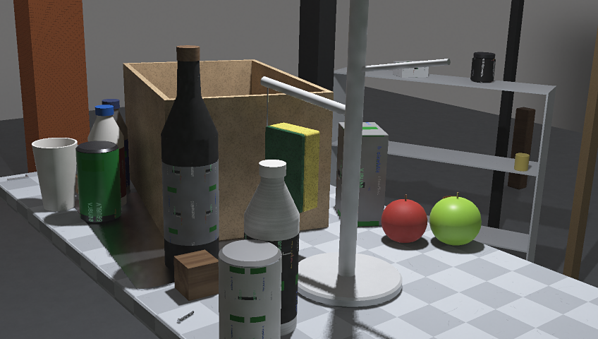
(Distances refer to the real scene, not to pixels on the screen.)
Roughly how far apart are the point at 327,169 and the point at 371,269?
8.41 inches

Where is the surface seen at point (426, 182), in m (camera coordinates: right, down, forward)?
(0.738, 0.076, 4.095)

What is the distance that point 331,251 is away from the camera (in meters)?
1.048

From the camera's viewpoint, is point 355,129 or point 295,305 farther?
point 355,129

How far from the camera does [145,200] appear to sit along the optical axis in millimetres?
1210

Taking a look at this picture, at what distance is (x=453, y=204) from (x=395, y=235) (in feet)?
0.322

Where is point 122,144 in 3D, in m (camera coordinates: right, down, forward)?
(-0.299, -0.042, 1.193)

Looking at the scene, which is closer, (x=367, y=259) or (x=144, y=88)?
(x=367, y=259)

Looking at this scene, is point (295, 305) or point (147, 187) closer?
point (295, 305)

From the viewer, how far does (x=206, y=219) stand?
95.0 centimetres

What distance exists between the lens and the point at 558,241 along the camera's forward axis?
3.264 metres

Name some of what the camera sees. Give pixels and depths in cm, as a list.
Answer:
- bottle (190, 167): 91.9 cm
- can (99, 181): 110.8 cm

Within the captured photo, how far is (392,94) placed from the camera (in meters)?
6.828

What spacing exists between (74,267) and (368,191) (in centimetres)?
203.3

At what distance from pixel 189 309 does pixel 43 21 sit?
110.82 inches

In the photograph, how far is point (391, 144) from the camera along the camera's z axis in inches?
105.56

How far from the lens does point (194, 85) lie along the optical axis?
0.915 meters

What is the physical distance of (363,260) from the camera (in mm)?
987
